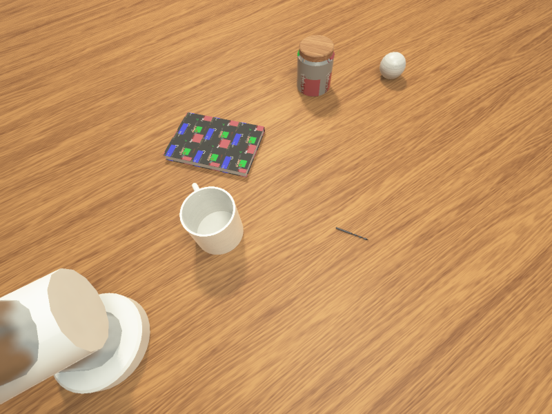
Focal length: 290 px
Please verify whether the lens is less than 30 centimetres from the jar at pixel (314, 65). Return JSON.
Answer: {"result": false}
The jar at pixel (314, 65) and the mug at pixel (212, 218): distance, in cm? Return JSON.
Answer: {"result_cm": 38.7}
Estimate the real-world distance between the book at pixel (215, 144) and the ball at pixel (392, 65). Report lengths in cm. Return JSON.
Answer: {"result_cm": 44.3}
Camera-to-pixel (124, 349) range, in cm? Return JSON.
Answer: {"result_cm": 41.6}
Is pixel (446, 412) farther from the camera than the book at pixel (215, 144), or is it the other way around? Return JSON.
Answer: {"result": "book at pixel (215, 144)"}
